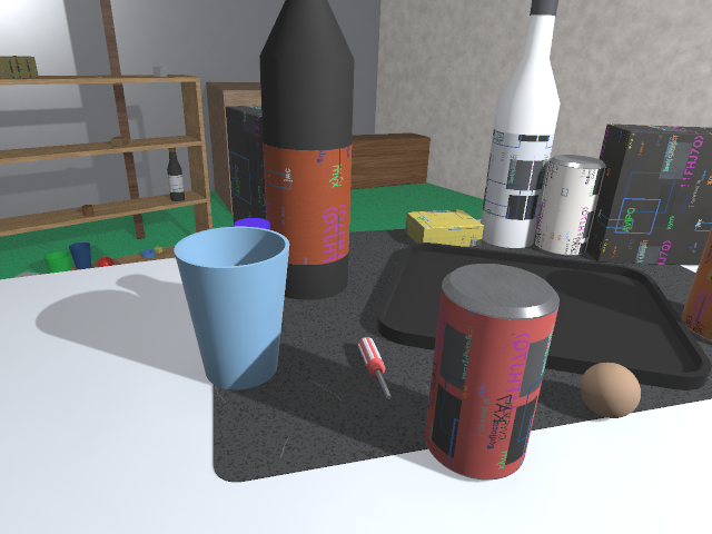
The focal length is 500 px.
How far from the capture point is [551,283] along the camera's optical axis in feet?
1.881

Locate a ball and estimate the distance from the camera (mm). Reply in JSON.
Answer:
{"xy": [610, 389], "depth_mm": 350}

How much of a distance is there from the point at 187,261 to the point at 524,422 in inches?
9.33

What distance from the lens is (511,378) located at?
0.907ft

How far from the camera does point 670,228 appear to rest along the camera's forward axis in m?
0.623

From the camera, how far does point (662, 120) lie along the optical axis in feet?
8.039

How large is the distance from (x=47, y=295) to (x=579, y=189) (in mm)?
613

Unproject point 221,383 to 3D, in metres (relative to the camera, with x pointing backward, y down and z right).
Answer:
(-0.383, 0.089, -0.103)

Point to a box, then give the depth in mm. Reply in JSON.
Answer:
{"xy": [444, 228], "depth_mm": 657}

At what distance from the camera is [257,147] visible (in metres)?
0.531

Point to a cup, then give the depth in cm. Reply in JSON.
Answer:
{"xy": [235, 300], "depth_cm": 34.4}

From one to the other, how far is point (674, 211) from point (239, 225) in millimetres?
526

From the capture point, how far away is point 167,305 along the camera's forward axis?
504 millimetres

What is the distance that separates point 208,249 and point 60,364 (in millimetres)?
156

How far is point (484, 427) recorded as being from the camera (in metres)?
0.291

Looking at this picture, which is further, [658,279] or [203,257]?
[658,279]

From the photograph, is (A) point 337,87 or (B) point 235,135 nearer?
(A) point 337,87

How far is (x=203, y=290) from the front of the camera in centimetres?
34.2

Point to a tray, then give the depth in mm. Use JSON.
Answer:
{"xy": [585, 317], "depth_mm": 501}

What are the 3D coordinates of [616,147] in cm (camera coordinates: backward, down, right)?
(-60.5, -14.5, 31.5)

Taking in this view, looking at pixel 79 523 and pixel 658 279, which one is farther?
pixel 658 279
